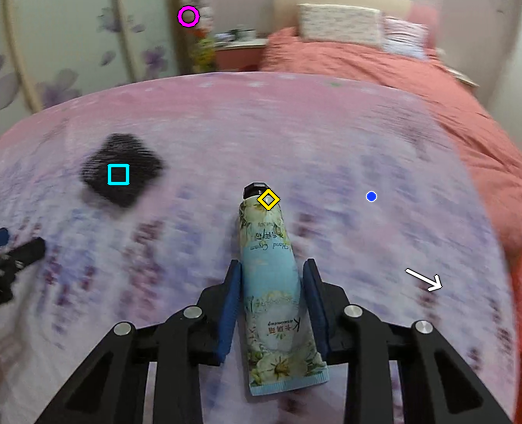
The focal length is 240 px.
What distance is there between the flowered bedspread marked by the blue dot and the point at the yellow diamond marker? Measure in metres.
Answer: The distance is about 0.083 m.
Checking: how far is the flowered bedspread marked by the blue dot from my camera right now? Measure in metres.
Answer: I'd say 0.162 m.
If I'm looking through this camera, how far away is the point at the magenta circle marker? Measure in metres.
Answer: The camera is 1.419 m from the point at the magenta circle marker.
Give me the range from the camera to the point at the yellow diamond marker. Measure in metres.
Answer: Around 0.131 m.
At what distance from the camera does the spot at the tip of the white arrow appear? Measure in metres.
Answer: Maybe 0.113 m.
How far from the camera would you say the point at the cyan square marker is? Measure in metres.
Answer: It's roughly 0.164 m from the lens.
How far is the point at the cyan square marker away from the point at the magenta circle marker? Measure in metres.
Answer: 2.085 m
